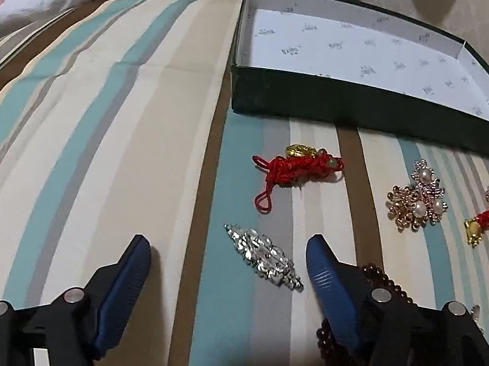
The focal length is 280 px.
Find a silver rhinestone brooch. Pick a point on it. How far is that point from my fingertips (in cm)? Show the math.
Where the fingertips would meet: at (228, 242), depth ≈ 13.1 cm
Silver rhinestone brooch: at (266, 263), depth ≈ 12.1 cm
Ahead = object depth - fingertip depth = 12.1 - 13.1 = -1.0 cm
Right of the fingertips ≈ 1.7 cm
Down from the fingertips ≈ 0.8 cm
Distance = √(ahead² + right² + down²) = √((-1.0)² + 1.7² + 0.8²) = 2.1 cm
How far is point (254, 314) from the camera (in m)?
0.107
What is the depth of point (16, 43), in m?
0.272
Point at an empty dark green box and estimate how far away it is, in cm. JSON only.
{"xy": [266, 95], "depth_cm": 16.9}
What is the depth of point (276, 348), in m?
0.098
